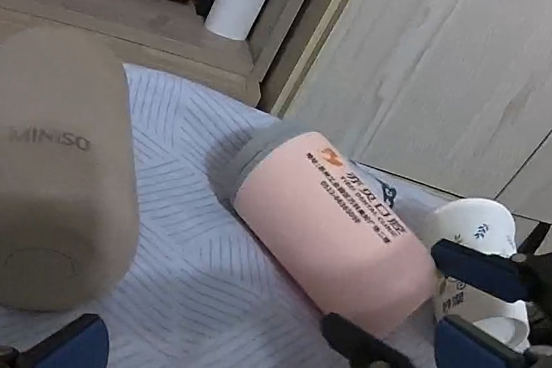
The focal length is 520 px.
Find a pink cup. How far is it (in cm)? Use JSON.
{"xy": [359, 263], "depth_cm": 23.1}
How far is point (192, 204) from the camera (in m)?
0.271
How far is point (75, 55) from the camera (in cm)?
19.7
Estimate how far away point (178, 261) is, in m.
0.240
